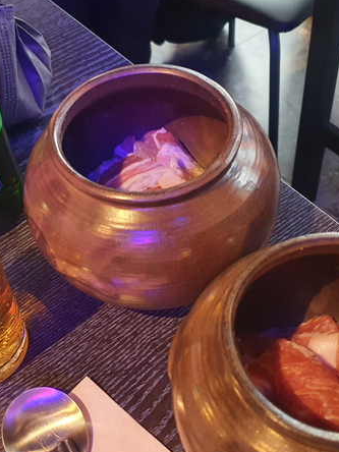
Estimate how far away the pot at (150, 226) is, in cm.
38.8
